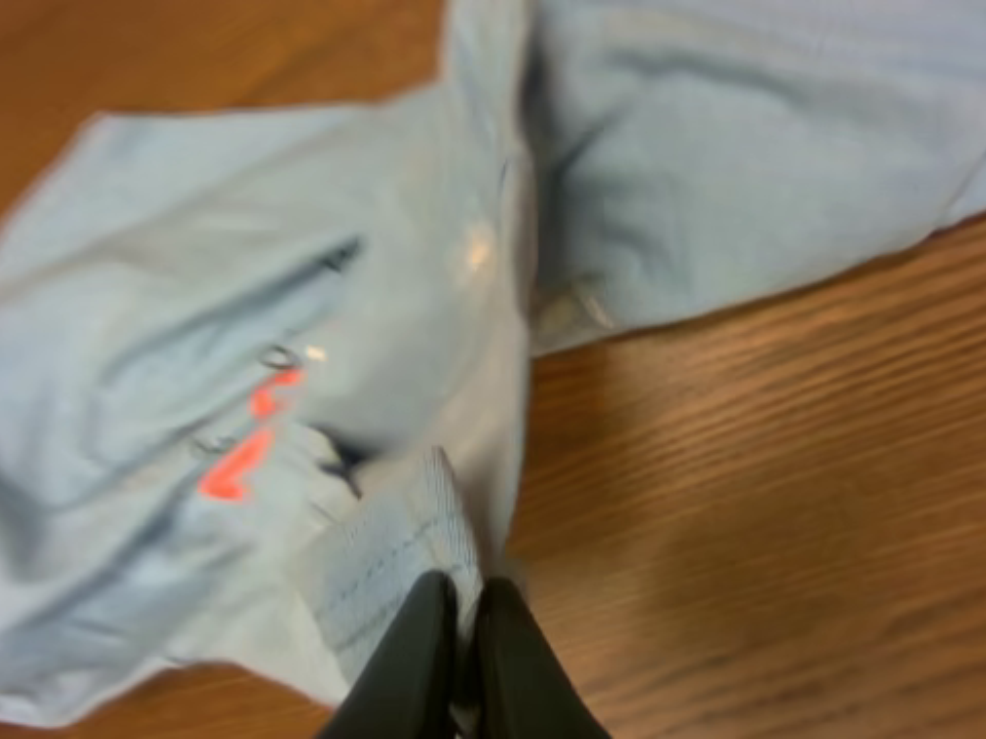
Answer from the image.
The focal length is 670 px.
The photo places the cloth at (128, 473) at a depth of 29.1 centimetres.
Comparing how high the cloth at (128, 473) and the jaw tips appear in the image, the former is higher.
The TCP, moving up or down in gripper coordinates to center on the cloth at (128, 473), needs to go 9.2 centimetres down.
